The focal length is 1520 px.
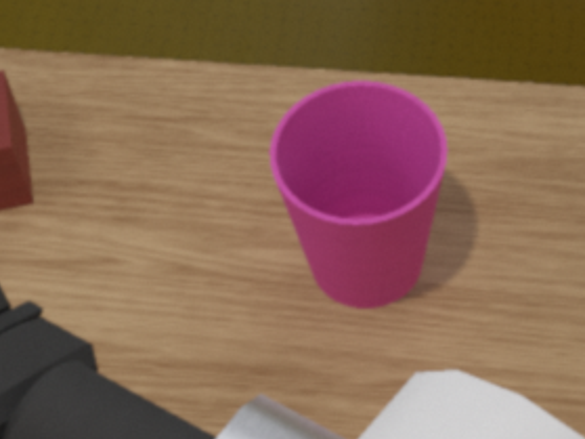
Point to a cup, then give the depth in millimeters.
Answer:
(361, 175), 826 millimeters

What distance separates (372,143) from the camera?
807 millimetres

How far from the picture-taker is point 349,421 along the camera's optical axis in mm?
785

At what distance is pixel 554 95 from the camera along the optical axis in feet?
2.92

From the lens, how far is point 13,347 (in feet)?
1.41

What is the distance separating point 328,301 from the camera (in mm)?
826

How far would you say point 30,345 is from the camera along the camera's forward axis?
0.43m

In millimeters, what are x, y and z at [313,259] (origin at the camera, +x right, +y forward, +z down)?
(11, 792, 21)

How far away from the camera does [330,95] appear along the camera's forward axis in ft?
2.56

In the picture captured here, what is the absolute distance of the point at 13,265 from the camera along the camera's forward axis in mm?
856
